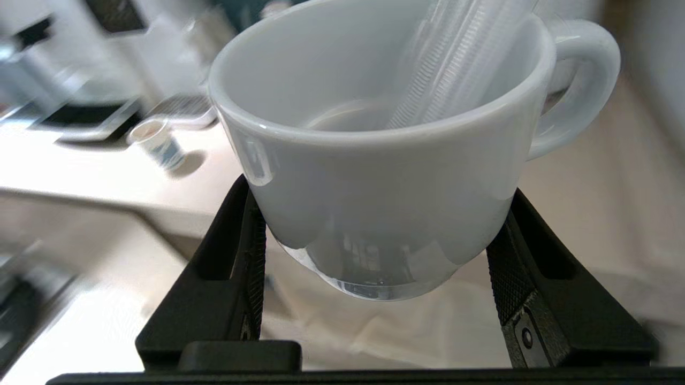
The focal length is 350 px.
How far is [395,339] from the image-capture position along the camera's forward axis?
85.6cm

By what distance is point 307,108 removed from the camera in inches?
4.85

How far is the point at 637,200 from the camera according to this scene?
1.306 feet

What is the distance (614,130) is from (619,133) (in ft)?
0.037

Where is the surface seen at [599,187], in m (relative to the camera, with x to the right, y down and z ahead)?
(0.329, -0.008, 0.446)

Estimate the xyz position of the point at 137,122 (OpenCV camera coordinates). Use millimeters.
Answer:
(-511, -177, 866)

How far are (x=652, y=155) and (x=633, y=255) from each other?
164 mm

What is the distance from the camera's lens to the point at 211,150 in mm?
741

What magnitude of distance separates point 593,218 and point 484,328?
413mm

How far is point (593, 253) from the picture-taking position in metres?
0.392

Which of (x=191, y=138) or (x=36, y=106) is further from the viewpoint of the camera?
(x=36, y=106)

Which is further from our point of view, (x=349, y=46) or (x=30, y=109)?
(x=30, y=109)

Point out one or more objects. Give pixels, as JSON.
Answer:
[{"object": "cup", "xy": [374, 177]}]

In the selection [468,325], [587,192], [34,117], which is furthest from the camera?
[34,117]

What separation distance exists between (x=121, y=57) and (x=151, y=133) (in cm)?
25.5

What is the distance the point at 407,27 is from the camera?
0.111 meters

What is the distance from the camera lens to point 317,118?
0.417 ft

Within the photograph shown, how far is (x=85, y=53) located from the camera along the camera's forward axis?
778 millimetres
